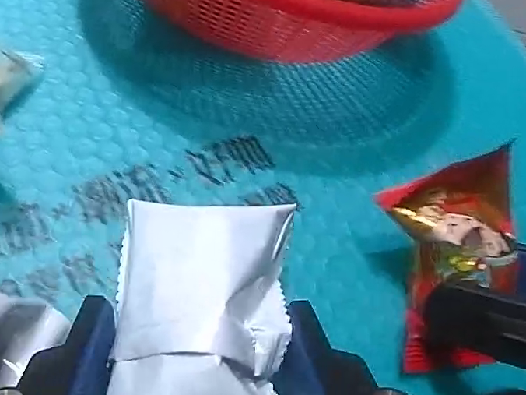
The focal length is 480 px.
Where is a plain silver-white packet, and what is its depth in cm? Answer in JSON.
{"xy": [202, 284], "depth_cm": 10.3}
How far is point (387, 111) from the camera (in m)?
0.19
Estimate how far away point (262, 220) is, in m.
0.11
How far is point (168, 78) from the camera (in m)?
0.18
